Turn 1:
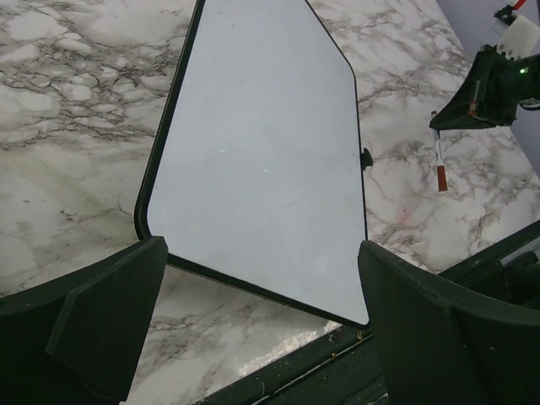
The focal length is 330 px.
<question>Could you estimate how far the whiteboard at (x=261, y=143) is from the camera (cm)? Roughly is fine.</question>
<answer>28</answer>
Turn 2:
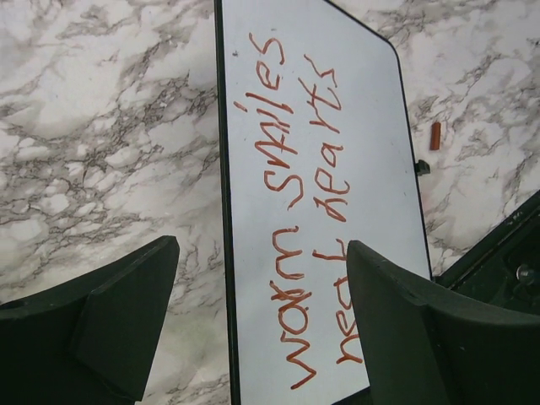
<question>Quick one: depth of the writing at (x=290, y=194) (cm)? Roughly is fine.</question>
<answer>28</answer>
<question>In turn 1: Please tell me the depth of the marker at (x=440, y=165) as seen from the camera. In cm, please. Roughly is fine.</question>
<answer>53</answer>
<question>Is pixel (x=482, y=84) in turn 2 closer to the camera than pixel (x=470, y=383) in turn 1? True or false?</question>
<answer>false</answer>
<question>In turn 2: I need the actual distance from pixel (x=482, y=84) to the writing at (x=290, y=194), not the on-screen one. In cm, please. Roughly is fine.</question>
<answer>43</answer>
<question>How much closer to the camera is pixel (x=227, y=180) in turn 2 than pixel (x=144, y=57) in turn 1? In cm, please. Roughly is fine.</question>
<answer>18</answer>
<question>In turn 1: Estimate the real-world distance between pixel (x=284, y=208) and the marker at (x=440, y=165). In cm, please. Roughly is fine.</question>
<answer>37</answer>
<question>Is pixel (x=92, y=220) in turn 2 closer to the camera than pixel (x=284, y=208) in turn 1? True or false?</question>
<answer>false</answer>
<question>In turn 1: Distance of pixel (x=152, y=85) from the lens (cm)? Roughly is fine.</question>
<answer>42</answer>
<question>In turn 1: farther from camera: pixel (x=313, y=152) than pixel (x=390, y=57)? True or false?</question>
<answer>false</answer>
